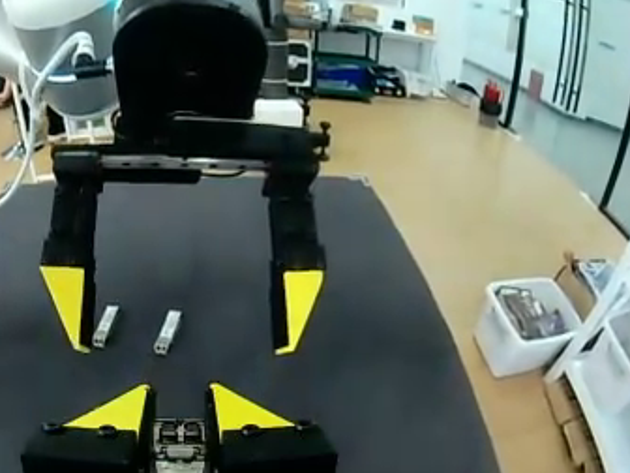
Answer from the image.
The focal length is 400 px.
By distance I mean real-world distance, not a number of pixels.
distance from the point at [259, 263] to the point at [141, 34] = 14.9 inches.
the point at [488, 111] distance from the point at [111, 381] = 156.2 inches.
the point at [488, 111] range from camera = 138.1 inches.
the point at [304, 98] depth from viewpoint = 112.8 inches.
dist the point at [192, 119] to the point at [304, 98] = 112.3 inches.
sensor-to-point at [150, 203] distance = 22.4 inches.
